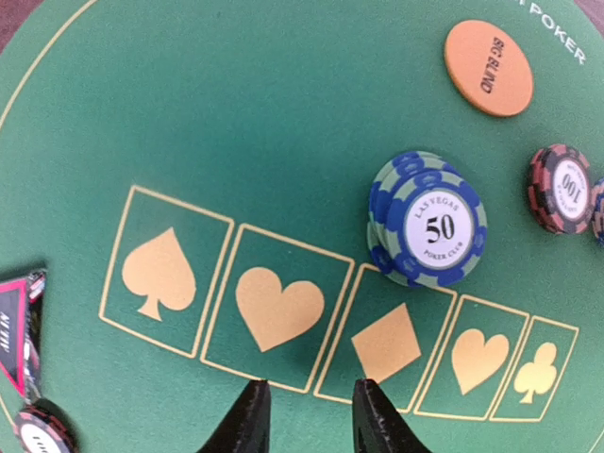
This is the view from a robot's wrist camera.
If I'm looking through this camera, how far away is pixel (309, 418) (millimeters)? 112 millimeters.
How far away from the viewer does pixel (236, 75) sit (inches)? The camera is 4.4 inches from pixel (236, 75).
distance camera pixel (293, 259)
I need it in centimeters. The camera is 11.2 centimeters from pixel (293, 259).
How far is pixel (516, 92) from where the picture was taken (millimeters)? 117 millimeters, roughly.
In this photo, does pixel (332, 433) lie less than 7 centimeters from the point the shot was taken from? no
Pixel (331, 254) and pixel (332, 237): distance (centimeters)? Estimated: 0.6 centimeters.
